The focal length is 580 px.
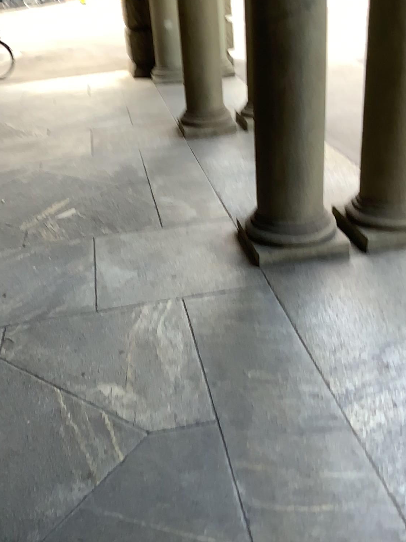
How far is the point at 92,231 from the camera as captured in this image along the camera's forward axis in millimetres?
3953

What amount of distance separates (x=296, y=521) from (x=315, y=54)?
7.78 ft

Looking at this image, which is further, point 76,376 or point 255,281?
point 255,281

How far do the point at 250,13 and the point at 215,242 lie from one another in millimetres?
1378

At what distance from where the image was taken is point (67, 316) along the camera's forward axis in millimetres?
3105

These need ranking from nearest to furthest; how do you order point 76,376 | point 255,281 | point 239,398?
point 239,398, point 76,376, point 255,281

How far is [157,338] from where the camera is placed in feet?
9.43

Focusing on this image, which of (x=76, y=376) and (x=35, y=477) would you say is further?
(x=76, y=376)

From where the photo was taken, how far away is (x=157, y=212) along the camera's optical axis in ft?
13.6

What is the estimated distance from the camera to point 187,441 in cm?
229

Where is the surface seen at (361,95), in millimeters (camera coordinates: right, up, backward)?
(946, 1042, -3403)

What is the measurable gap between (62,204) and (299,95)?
2.06 m

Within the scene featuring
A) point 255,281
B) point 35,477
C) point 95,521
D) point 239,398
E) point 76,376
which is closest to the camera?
point 95,521

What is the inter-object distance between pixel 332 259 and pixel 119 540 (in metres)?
2.02

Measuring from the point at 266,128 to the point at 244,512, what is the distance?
6.79ft

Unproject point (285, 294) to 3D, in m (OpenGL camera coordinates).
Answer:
(0.44, -0.12, -3.11)

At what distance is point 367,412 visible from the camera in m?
2.35

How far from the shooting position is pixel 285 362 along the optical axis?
2.64 meters

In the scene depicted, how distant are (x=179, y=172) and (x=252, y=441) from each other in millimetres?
2973

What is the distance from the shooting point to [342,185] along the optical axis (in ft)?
12.4

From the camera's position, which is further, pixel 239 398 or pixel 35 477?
pixel 239 398

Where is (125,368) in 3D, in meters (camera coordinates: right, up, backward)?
(-0.36, -0.45, -2.70)

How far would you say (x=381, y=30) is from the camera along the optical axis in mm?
3146
